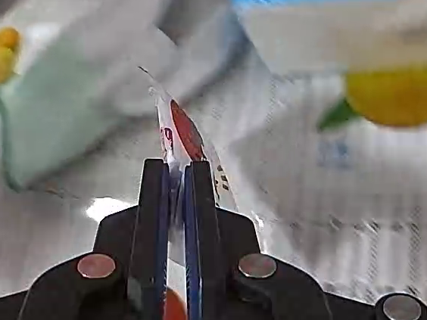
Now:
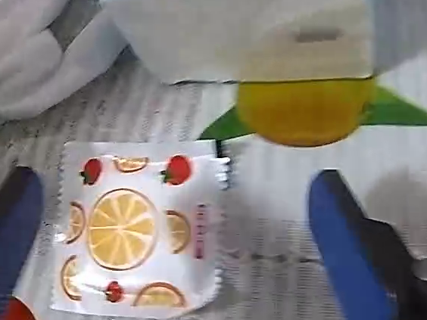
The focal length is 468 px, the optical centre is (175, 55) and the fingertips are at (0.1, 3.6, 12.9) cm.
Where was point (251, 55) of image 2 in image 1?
[355, 48]
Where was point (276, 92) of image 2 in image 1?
[379, 81]
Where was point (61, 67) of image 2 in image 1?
[181, 64]
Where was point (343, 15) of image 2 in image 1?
out of view
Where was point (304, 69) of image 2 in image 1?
[401, 59]
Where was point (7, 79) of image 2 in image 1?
[130, 78]
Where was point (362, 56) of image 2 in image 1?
out of view
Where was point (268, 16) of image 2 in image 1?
[384, 21]
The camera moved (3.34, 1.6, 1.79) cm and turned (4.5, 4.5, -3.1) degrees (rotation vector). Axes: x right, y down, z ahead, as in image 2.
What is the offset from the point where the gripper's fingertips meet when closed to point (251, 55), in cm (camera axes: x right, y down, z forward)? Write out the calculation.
Match in image 1: (355, 48)
Lens distortion: too large to triangulate
Estimated depth ≈ 16.7 cm
Right of the camera = (x − centre x) × depth ÷ focal length = (251 − 175) × 16.7 ÷ 468 = 2.7 cm
Down from the camera = (y − centre y) × depth ÷ focal length = (55 − 55) × 16.7 ÷ 468 = 0.0 cm
Offset = (right, down, depth) − fingertips = (2.7, 0.0, 16.7) − (0.1, 3.6, 12.9) = (2.6, -3.6, 3.8) cm
Between the fingers? no
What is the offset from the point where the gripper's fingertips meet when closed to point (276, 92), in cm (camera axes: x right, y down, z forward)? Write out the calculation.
Match in image 1: (379, 81)
Lens distortion: too large to triangulate
Estimated depth ≈ 17.5 cm
Right of the camera = (x − centre x) × depth ÷ focal length = (276 − 175) × 17.5 ÷ 468 = 3.8 cm
Down from the camera = (y − centre y) × depth ÷ focal length = (92 − 55) × 17.5 ÷ 468 = 1.4 cm
Offset = (right, down, depth) − fingertips = (3.8, 1.4, 17.5) − (0.1, 3.6, 12.9) = (3.7, -2.2, 4.6) cm
Between the fingers? no
